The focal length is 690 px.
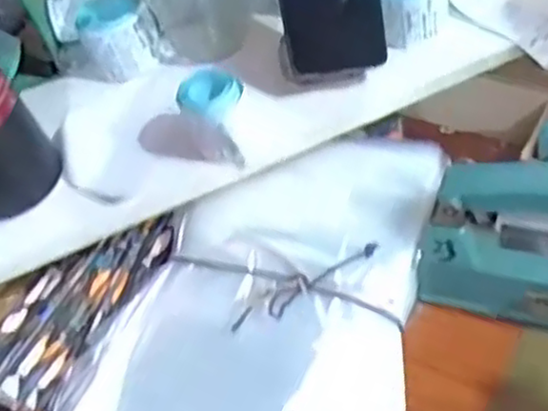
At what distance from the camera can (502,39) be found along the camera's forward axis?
56.5 cm

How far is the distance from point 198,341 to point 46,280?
0.527 ft

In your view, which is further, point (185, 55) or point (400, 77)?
point (185, 55)

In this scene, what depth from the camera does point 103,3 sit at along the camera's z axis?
2.074ft

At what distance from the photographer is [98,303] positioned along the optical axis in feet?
1.909

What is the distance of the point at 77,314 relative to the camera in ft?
1.888

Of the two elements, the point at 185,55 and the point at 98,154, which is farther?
the point at 185,55

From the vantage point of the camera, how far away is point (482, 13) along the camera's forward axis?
585mm

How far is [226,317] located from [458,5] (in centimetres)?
33.3

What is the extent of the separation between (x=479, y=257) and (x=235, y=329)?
0.186 m

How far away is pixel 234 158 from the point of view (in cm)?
53.4

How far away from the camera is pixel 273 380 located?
0.489 meters

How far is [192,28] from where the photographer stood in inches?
25.62

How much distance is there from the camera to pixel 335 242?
538 millimetres

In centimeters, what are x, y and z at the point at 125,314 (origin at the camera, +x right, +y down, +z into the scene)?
(-10.7, 8.2, 54.9)

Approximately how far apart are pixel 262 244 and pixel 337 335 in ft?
0.306

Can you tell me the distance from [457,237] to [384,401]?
131 millimetres

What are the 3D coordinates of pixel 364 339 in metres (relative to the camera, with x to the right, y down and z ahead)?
(0.068, 0.099, 0.503)

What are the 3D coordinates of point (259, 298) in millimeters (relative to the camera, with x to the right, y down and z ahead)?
(-8, 69, 520)

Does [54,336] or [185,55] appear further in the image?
[185,55]

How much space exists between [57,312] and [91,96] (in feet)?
0.570
